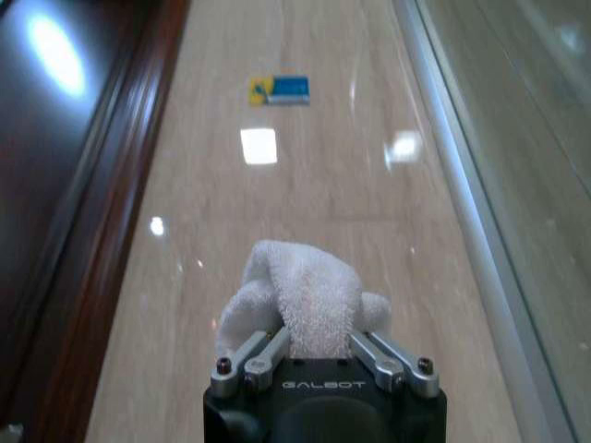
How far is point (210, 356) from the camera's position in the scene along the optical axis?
1.345 feet
